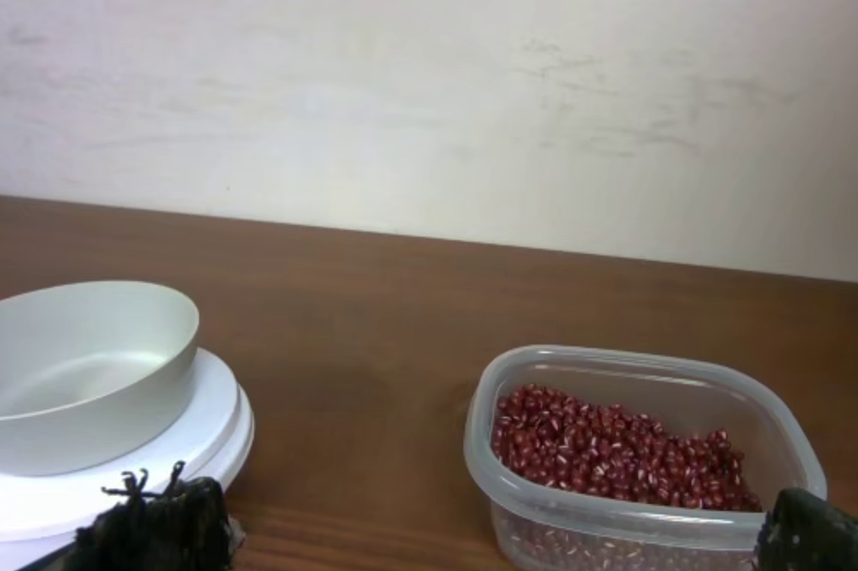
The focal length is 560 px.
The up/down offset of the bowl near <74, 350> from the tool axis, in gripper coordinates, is 3.2 inches down.
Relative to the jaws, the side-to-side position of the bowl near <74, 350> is 9.7 inches to the left.
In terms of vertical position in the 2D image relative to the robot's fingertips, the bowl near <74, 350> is further up.
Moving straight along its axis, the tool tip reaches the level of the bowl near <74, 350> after 8.0 inches.
